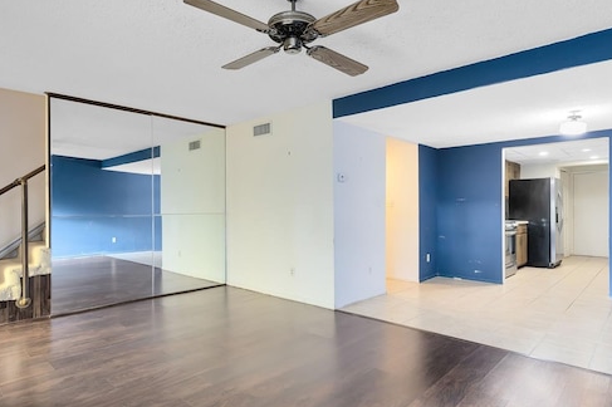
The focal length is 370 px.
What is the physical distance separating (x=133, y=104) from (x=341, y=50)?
116 inches

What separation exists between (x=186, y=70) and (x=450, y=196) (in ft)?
16.6

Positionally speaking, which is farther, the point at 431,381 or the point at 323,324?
the point at 323,324

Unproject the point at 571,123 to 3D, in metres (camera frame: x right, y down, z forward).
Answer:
(2.99, -0.89, 4.32)

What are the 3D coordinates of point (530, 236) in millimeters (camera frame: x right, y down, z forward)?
(4709, 710, 7940)

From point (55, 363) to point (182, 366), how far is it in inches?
40.4

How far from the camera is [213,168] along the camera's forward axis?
5963 mm

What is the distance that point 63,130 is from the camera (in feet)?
14.3

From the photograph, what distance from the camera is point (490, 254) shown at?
6.22 meters

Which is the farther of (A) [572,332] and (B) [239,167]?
(B) [239,167]

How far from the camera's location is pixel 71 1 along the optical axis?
7.63 ft

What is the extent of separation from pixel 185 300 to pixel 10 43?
11.1 ft

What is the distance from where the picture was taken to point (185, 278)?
602cm

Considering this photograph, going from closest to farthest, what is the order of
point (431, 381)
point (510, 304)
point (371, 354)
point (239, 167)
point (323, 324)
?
point (431, 381)
point (371, 354)
point (323, 324)
point (510, 304)
point (239, 167)

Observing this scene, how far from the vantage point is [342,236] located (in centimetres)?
473

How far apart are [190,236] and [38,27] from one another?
371 centimetres

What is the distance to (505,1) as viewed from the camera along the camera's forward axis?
2.42 meters

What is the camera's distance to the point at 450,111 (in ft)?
14.0

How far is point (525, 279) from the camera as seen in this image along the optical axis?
6.48 m

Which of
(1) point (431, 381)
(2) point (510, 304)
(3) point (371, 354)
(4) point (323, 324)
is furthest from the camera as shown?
(2) point (510, 304)

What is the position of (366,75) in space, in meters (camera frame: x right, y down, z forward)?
(0.59, -1.26, 3.74)

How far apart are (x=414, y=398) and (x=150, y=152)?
4651mm

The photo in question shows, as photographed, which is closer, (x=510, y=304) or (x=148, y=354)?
(x=148, y=354)
